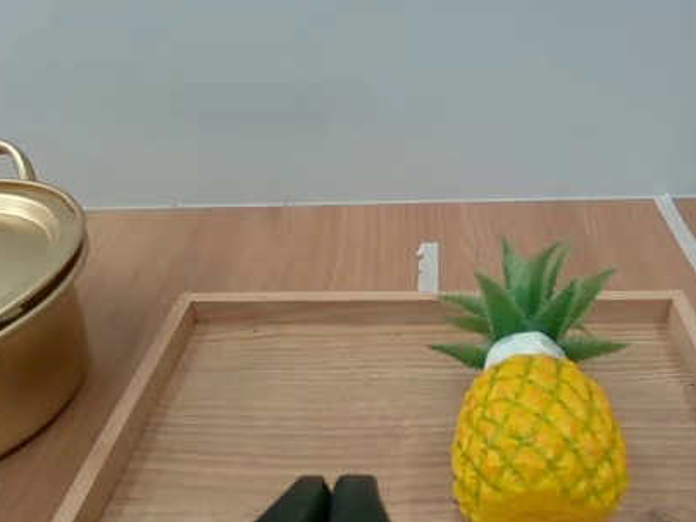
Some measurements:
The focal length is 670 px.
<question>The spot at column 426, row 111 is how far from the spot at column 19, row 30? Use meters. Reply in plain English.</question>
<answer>In the real scene, the spot at column 19, row 30 and the spot at column 426, row 111 are separated by 0.259 meters, point to point.</answer>
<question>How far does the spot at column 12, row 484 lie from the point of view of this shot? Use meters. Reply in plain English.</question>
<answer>The spot at column 12, row 484 lies at roughly 0.287 meters from the camera.</answer>
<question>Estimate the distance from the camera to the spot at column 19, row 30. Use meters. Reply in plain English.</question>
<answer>The estimated depth of the spot at column 19, row 30 from the camera is 0.448 meters.</answer>
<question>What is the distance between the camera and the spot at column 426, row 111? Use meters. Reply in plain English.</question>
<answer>The scene depth at the spot at column 426, row 111 is 0.446 meters.</answer>
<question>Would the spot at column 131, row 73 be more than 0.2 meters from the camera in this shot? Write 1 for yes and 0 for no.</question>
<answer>1</answer>
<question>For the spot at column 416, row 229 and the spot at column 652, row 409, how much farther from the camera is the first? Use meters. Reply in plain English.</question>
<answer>The depth offset of the spot at column 416, row 229 relative to the spot at column 652, row 409 is 0.173 meters.</answer>
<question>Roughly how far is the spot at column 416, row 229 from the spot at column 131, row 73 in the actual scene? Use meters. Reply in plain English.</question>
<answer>The distance separating the spot at column 416, row 229 and the spot at column 131, row 73 is roughly 0.209 meters.</answer>
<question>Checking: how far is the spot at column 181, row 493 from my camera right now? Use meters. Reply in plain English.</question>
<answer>The range from the camera to the spot at column 181, row 493 is 0.262 meters.</answer>
